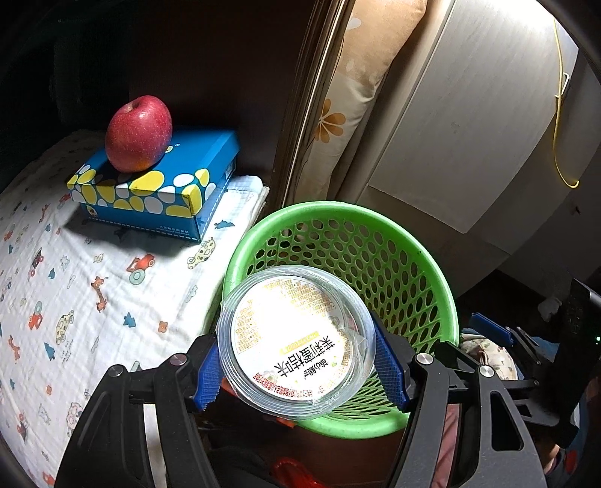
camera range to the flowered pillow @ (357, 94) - 455 millimetres.
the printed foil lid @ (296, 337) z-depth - 93 millimetres.
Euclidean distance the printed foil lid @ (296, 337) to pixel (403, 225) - 651 millimetres.
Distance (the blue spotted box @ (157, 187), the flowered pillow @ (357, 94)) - 504 millimetres.
